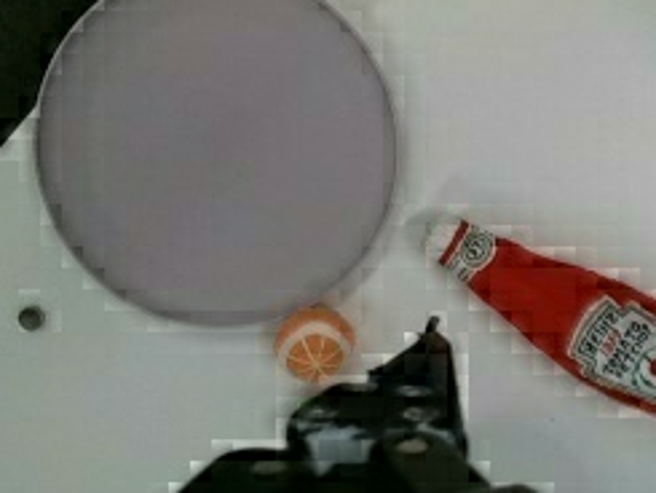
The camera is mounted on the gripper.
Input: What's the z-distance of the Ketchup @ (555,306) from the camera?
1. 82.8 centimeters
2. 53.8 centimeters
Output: 2
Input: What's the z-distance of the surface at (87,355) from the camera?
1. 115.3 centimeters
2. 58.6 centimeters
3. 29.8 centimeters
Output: 2
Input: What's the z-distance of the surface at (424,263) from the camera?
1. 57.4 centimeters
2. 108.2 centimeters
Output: 1
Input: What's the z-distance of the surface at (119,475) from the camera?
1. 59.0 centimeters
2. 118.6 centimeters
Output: 1
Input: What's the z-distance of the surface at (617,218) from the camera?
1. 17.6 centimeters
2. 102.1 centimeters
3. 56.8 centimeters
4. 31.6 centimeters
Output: 3
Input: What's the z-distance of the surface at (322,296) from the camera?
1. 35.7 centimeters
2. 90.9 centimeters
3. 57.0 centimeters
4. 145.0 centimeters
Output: 3
